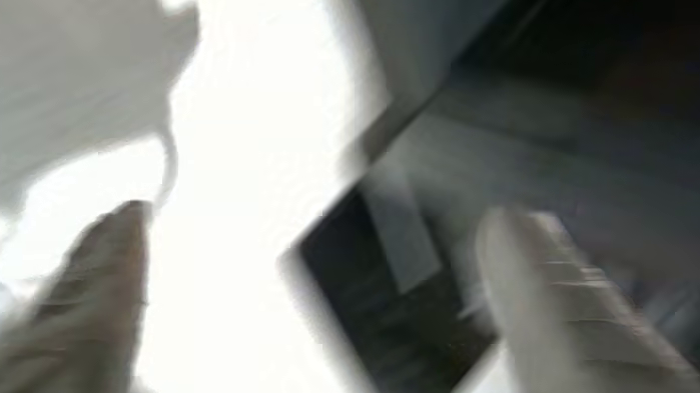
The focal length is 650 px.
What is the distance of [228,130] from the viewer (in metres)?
0.305

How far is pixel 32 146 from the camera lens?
9.58 inches

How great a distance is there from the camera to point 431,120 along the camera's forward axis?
0.370 metres

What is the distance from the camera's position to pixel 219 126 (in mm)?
301

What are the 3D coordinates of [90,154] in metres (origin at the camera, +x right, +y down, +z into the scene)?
(-0.107, -0.018, 0.260)

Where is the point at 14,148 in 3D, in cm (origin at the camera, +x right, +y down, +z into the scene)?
(-12.9, -1.9, 23.9)

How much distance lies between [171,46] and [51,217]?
0.286ft

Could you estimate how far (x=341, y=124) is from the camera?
1.171ft

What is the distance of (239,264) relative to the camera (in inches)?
13.22

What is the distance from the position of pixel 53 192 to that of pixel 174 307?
0.090 meters

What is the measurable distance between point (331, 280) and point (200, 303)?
9.2cm

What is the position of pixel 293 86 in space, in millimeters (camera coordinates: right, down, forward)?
(-28, -54, 326)

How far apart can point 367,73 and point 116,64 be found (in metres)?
0.145

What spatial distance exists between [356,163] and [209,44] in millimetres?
118

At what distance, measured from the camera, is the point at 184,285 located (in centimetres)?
31.4

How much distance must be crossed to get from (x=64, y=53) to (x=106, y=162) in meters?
0.048

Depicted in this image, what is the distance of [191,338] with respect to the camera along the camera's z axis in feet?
1.073

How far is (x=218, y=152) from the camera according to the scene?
1.000 feet
